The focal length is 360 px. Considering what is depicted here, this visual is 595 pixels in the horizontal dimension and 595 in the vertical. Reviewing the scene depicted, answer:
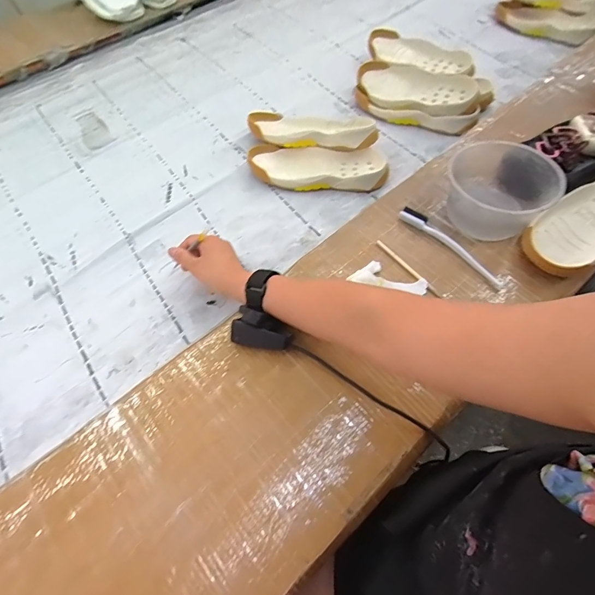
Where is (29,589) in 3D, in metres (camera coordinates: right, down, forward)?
(-0.247, 0.270, 0.336)

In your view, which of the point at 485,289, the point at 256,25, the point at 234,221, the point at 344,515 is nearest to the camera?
the point at 344,515

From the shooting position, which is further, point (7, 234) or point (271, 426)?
point (7, 234)

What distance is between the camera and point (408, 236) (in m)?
0.52

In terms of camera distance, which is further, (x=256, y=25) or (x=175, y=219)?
(x=256, y=25)

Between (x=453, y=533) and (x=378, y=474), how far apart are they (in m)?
0.08

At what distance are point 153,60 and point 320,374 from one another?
2.922ft

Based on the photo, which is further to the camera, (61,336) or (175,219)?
(175,219)

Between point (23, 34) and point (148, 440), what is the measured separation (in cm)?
109.0

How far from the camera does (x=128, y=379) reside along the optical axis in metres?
0.47

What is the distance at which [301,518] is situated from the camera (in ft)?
1.15

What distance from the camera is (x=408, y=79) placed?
725 millimetres

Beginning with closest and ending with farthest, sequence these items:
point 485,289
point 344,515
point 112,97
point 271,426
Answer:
point 344,515 < point 271,426 < point 485,289 < point 112,97

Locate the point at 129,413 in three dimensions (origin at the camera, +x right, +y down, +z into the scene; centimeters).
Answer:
(-19.0, 13.1, 41.1)

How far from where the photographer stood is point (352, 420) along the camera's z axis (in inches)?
15.47

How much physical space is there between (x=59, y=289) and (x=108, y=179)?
0.760 ft

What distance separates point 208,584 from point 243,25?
117.0 centimetres

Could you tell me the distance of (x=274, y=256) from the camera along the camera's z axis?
0.55 meters

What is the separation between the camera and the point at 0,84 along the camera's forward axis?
833 millimetres

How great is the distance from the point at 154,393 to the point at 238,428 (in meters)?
0.11

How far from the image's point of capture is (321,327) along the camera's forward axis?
37.6cm

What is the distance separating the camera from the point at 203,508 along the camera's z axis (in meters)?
0.36

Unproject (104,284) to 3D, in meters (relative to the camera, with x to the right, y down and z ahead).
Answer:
(-0.290, -0.020, 0.548)
